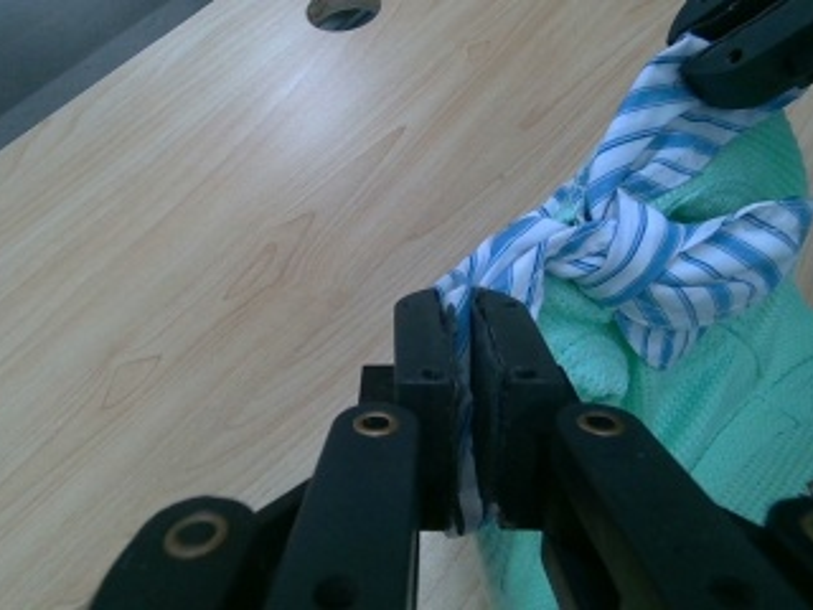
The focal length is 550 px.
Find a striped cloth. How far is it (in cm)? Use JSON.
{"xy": [677, 273], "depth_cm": 10.8}
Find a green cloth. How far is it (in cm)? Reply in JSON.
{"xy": [788, 413], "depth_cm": 20.4}
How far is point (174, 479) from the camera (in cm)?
21.8
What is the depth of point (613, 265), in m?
0.102
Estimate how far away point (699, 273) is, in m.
0.108
